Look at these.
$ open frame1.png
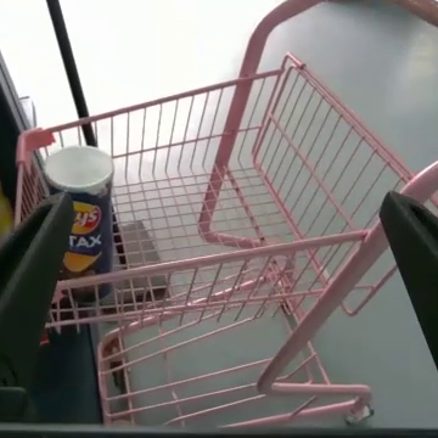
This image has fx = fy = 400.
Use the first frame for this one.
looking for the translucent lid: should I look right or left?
Left.
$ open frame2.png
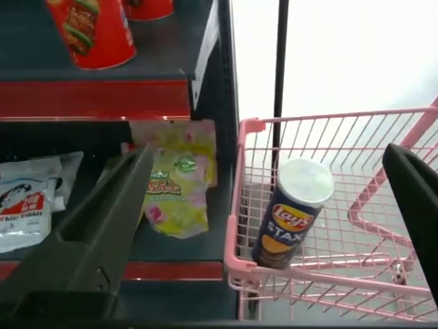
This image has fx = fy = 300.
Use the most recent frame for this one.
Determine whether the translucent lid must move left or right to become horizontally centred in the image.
Left.
